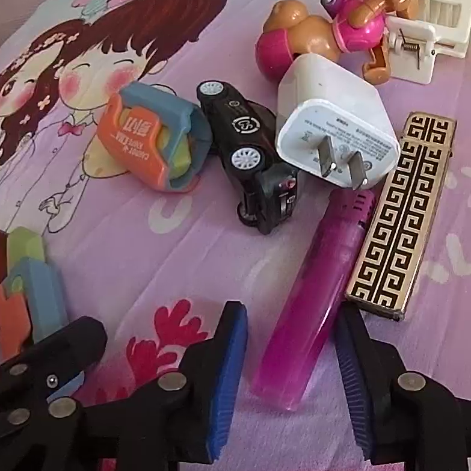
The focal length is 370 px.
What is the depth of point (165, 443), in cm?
5.8
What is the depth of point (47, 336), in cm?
12.3
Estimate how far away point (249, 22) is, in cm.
20.7
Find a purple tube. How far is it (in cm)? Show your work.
Pixel: (305, 321)
Edges: (292, 285), (338, 305)
Size in the image = √((338 - 292)² + (305 - 285)²) = 50 px
Physical size ≈ 1.6 cm
Distance = focal length × physical size / size in the image = 370 × 1.6 / 50 = 11.8 cm
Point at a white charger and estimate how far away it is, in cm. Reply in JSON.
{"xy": [335, 131], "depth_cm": 11.8}
